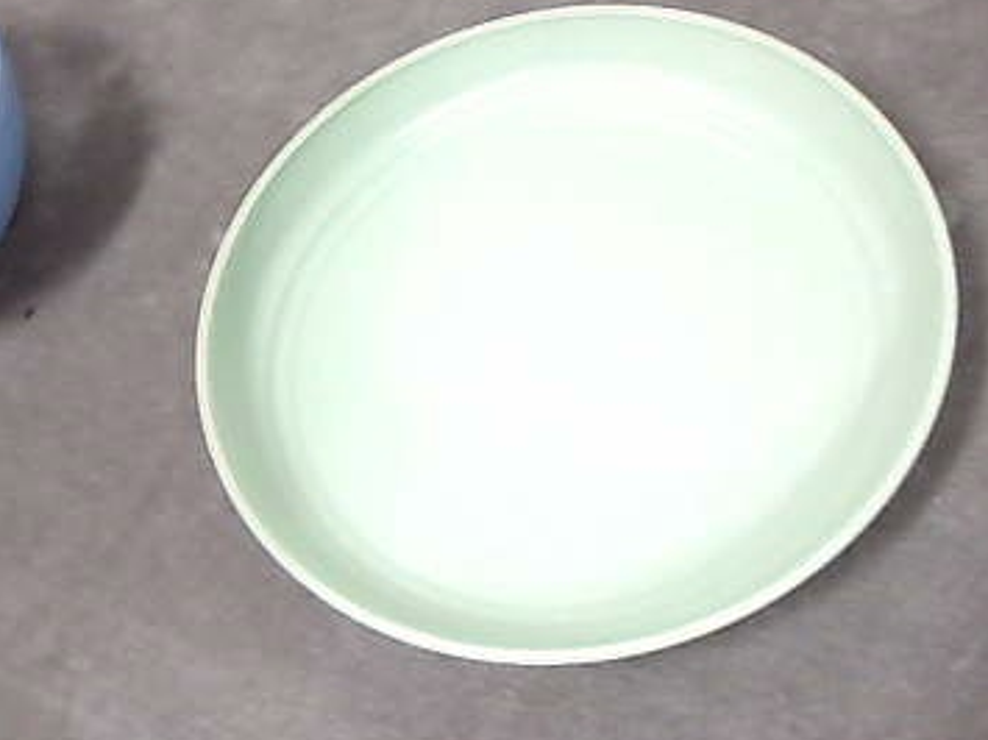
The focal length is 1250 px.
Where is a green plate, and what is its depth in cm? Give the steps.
Position in the image: (577, 340)
Endpoints: (201, 333), (953, 333)
Size in the image = 953 - 201 = 752 px
Actual size ≈ 19.9 cm
Distance from the camera = focal length * actual size / size in the image = 1250 * 19.9 / 752 = 33.1 cm
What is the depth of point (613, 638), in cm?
30.9
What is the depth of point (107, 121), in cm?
43.5
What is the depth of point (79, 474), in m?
0.38
